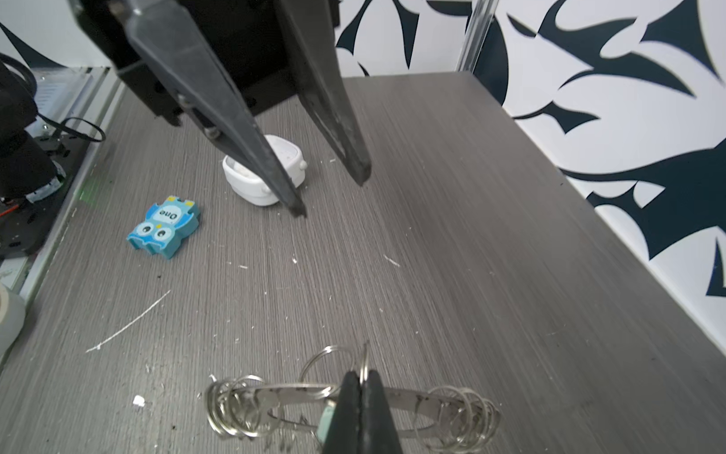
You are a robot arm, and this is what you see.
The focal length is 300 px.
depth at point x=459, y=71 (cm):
72.4
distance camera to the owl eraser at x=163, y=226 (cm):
34.4
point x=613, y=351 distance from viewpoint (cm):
32.7
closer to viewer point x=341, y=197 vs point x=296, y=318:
point x=296, y=318
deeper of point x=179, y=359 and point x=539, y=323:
point x=539, y=323
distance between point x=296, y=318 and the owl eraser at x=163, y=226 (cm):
18.5
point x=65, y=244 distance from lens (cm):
34.1
